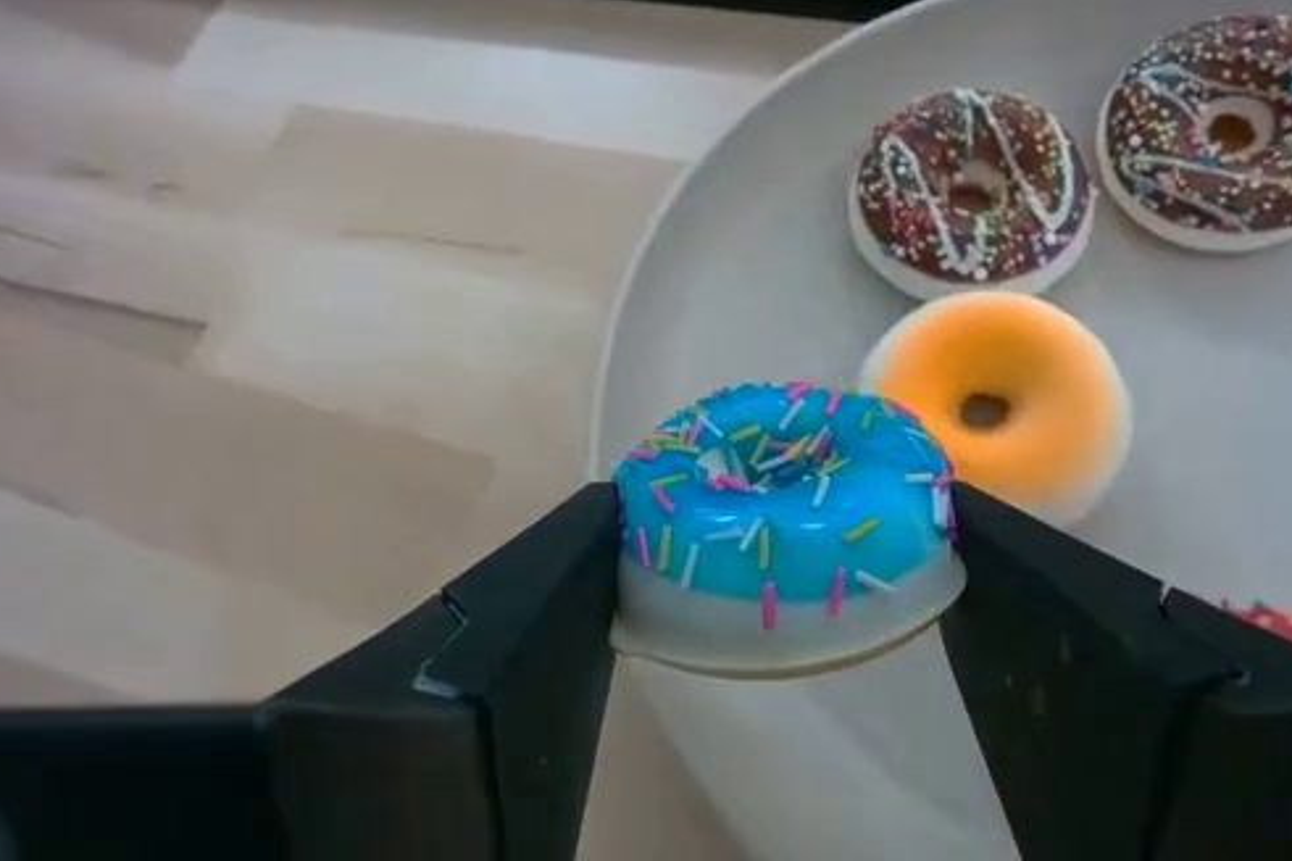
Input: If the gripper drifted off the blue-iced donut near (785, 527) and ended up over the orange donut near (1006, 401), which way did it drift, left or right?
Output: right
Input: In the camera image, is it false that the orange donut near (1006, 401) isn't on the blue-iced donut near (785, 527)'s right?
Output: yes
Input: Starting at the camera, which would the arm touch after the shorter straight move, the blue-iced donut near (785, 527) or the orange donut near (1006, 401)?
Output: the blue-iced donut
